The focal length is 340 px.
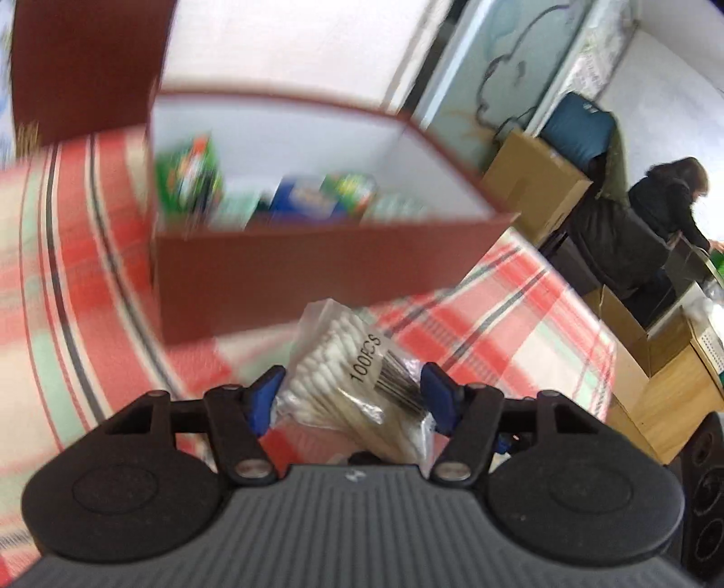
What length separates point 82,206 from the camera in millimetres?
227

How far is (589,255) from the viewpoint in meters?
1.328

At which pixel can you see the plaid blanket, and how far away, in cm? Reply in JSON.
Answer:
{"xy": [82, 294], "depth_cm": 18.3}

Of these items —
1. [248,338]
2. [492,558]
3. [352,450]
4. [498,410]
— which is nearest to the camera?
[492,558]

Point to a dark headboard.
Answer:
[82, 68]

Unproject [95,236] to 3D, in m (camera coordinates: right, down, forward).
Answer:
(-0.213, -0.047, 0.216)

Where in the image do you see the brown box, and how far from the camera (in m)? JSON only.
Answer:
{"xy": [290, 267], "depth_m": 0.182}

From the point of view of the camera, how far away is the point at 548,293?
15.79 inches

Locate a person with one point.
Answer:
(651, 226)

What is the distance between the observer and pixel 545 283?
0.414 m

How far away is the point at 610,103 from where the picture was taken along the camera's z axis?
138.9cm

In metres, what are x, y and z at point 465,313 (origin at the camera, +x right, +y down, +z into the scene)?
(0.109, 0.020, 0.313)

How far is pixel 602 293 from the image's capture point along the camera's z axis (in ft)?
3.386

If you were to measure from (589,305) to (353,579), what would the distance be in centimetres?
138.9

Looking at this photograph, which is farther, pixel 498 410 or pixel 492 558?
pixel 498 410

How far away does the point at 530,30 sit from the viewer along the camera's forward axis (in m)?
0.679

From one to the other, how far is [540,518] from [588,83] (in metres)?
1.949

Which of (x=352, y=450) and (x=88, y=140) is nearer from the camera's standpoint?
(x=352, y=450)

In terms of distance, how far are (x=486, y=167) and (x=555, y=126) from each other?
472 mm

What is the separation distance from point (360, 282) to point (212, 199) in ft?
0.462

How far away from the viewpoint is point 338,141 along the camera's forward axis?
346 millimetres
